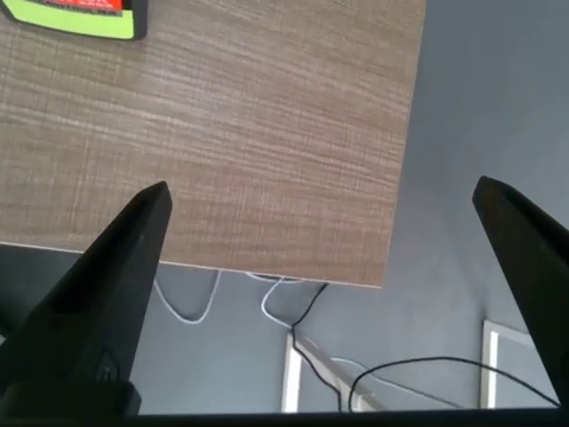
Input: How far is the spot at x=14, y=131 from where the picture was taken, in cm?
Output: 17.8 centimetres
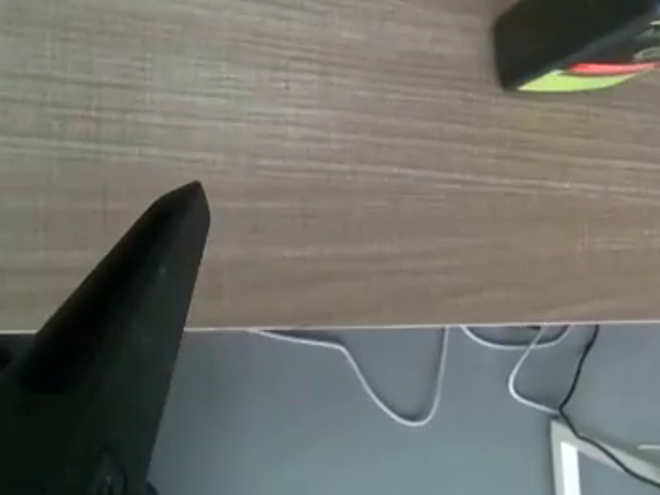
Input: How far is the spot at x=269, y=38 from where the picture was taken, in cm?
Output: 23.7 centimetres
